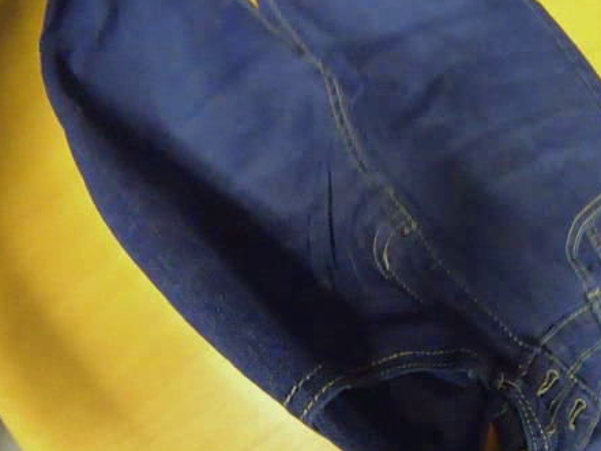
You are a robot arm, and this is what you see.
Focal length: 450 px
> Let me know whether pixel (194, 56) is farther from the camera than 400 millimeters.
no
> Let me know whether pixel (563, 168) is farther from the camera than 350 millimeters.
no
> Let me know whether pixel (492, 368) is farther from the camera than 150 millimeters.
yes
